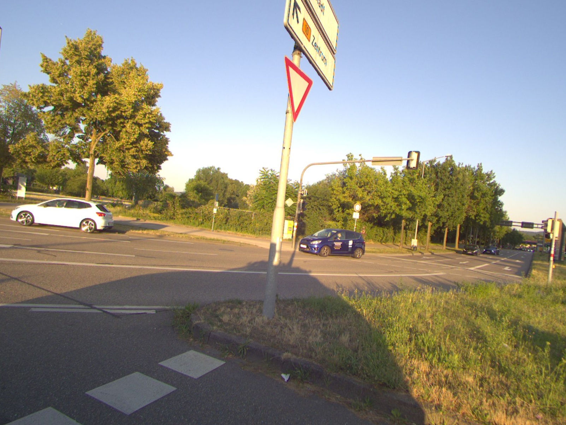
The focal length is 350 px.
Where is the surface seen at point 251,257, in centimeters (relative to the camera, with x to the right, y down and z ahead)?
(-130, 181, 1463)

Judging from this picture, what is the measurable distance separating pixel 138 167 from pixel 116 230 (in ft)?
14.3

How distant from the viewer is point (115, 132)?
2019 cm

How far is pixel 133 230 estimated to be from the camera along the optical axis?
20532mm

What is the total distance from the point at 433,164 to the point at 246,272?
119ft

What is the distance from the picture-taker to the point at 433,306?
659 centimetres

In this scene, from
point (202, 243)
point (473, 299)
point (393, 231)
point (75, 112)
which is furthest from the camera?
point (393, 231)

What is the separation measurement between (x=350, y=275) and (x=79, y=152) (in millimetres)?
17487

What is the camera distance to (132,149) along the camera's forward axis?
18951mm

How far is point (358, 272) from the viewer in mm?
13532

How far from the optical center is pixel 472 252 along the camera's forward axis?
4687cm

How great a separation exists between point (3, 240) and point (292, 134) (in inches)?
406

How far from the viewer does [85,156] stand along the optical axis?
21.0 metres

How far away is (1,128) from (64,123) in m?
10.6

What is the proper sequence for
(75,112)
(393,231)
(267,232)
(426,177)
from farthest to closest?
(393,231) → (426,177) → (267,232) → (75,112)

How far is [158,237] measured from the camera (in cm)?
1869

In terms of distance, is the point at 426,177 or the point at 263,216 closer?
the point at 263,216

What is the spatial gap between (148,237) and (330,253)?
9.63 meters

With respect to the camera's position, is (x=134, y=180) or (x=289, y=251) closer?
(x=289, y=251)

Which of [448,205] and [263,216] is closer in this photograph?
[263,216]

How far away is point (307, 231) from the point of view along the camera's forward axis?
33039 mm

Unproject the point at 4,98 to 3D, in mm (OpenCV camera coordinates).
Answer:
(-21829, -8582, 28068)

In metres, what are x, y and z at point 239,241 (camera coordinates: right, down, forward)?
(-2.78, 1.79, 22.54)
